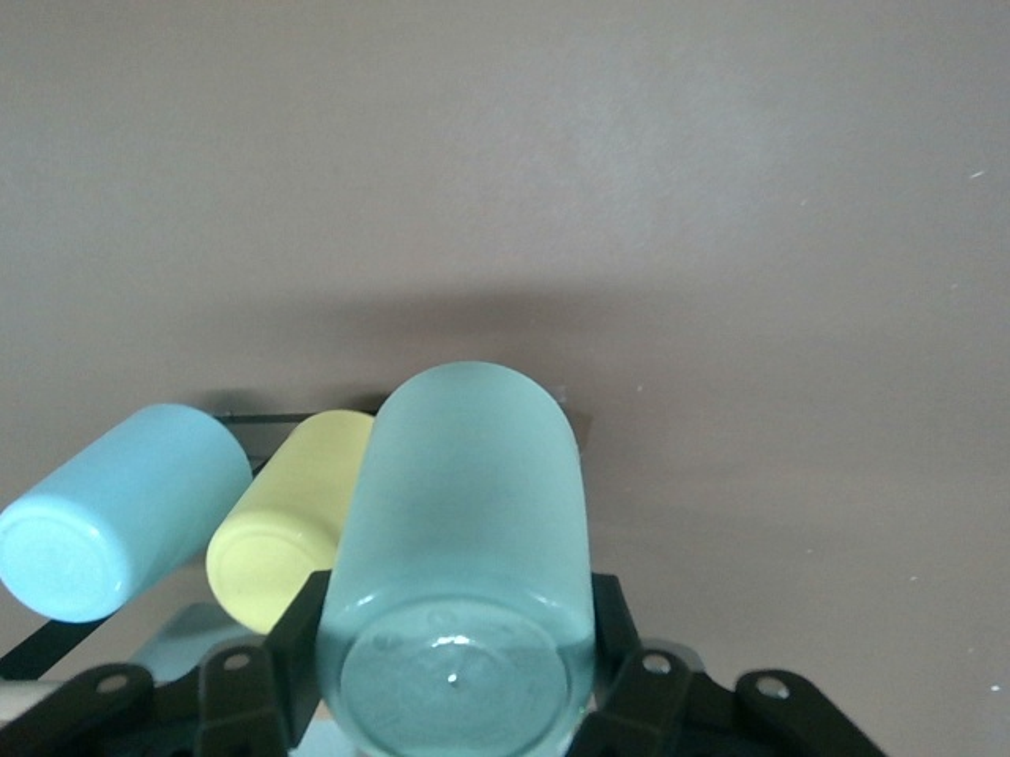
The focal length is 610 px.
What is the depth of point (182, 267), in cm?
35.9
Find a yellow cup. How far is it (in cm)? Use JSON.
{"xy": [278, 536], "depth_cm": 21.3}
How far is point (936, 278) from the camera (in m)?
0.33
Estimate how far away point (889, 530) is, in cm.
37.3
